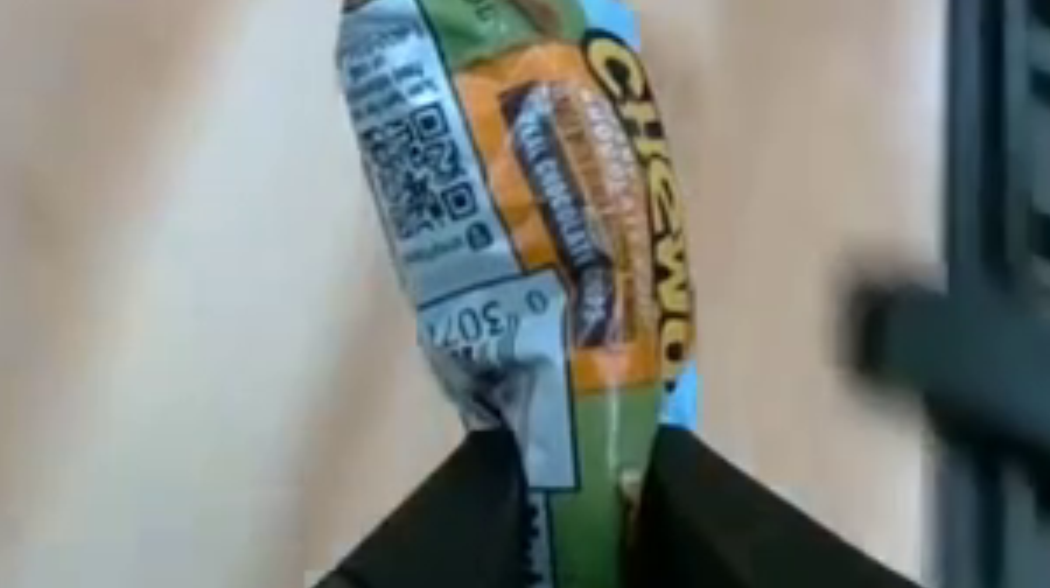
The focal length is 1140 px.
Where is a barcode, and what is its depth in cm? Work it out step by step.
Position in the image: (414, 159)
Endpoints: (398, 119), (439, 227)
Apparent size = sqrt((439 - 398)^2 + (227 - 119)^2) = 116 px
Physical size ≈ 1.0 cm
Distance = focal length * physical size / apparent size = 1140 * 1.0 / 116 = 9.8 cm
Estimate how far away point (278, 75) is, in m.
0.185
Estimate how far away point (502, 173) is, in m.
0.096
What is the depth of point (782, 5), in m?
0.227
